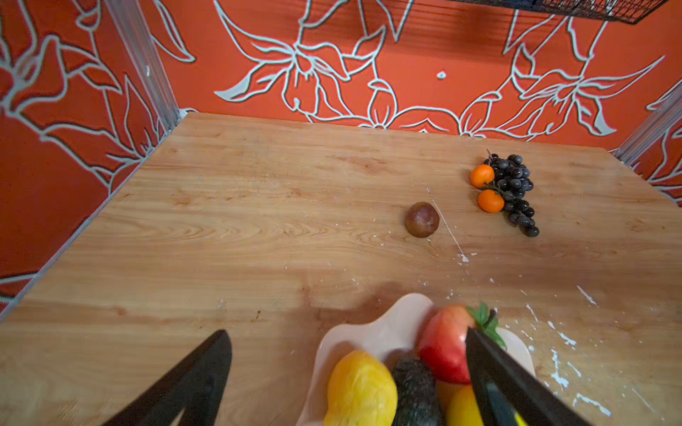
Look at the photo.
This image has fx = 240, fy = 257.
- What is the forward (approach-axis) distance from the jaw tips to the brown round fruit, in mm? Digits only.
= 252
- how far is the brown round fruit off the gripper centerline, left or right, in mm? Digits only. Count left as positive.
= -118
